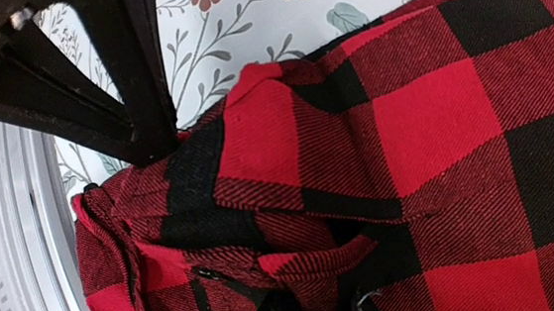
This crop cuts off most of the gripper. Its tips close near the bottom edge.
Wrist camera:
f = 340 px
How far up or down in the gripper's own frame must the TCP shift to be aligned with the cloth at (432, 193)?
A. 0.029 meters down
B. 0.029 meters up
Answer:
B
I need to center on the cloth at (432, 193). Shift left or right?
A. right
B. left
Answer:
A
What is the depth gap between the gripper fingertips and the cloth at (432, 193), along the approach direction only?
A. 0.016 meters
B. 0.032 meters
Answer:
A
